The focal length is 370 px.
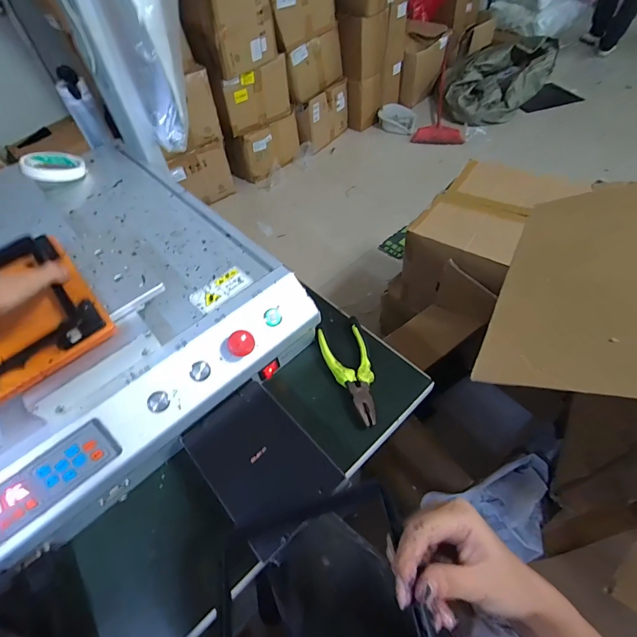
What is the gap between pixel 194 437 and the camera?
40.0 cm

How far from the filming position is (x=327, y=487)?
361 mm

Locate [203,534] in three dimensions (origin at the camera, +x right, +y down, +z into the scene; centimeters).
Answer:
(-11.4, 21.1, 37.0)

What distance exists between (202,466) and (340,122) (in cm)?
243.2

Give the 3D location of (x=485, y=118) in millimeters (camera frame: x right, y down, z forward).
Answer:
(1096, -1322, 2396)

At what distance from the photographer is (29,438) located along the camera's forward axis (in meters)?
0.35

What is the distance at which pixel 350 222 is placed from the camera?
1893mm

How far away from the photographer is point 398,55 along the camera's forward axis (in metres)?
2.28

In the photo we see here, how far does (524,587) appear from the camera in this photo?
268 mm

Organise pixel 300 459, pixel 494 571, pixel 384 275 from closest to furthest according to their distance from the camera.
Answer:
pixel 494 571, pixel 300 459, pixel 384 275

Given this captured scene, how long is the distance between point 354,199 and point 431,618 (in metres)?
1.95

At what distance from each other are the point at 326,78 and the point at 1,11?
1515 millimetres

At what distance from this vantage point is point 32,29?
58.15 inches

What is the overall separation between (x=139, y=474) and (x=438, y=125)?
258.3 centimetres

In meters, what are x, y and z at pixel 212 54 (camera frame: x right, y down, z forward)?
(-0.466, -1.157, 1.545)

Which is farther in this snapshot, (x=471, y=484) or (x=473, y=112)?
(x=473, y=112)

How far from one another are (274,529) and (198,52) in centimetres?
186.0

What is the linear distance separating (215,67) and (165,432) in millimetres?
1787

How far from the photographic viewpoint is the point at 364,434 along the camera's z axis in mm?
434

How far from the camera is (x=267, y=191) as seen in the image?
2071mm

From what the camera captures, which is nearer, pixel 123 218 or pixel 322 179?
pixel 123 218

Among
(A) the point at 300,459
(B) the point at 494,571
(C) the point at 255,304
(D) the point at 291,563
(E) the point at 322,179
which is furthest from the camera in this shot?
(E) the point at 322,179

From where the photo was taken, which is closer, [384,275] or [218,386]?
[218,386]
